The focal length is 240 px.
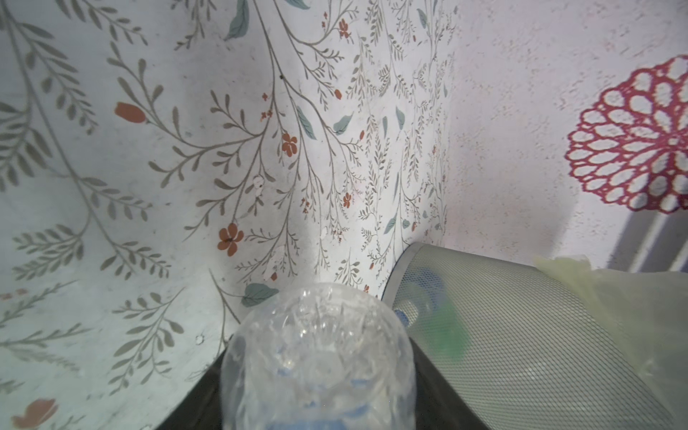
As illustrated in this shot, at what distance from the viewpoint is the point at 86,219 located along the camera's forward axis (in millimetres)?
104

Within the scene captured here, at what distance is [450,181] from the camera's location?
549 millimetres

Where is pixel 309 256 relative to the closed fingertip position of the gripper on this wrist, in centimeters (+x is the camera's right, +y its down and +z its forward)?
(-1.2, -1.5, 12.2)

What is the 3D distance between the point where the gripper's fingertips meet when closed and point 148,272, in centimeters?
9.8

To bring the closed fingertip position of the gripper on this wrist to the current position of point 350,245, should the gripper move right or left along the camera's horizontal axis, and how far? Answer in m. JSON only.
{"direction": "right", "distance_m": 0.029}

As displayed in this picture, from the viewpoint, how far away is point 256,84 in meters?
0.151

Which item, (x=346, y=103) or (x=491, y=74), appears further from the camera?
(x=491, y=74)

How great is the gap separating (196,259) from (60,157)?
0.072 m

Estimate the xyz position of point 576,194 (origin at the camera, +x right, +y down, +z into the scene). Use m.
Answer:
(0.447, -0.032, 0.423)

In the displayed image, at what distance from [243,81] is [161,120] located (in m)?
0.052

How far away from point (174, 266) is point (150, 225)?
0.025 meters

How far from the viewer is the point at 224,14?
0.131 meters

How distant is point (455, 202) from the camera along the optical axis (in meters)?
0.566

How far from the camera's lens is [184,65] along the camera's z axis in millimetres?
121

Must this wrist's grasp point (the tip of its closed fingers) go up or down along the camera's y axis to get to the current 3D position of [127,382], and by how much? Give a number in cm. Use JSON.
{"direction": "down", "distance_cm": 3.2}

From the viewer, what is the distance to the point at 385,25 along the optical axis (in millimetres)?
244

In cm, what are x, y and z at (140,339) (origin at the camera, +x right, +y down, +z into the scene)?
(-9.7, 6.3, 12.7)

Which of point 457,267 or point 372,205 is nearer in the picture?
point 372,205

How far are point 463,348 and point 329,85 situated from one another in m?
0.311

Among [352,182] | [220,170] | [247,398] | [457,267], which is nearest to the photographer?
[247,398]

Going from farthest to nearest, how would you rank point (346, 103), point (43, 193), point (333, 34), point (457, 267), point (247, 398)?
1. point (457, 267)
2. point (346, 103)
3. point (333, 34)
4. point (43, 193)
5. point (247, 398)

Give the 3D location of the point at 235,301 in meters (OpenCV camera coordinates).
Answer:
(-0.061, 0.057, 0.167)

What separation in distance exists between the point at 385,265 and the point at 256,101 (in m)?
0.267

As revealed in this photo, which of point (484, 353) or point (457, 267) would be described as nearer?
point (484, 353)

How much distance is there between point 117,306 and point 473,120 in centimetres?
57.1

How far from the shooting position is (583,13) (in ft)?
1.093

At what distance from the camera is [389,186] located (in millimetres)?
310
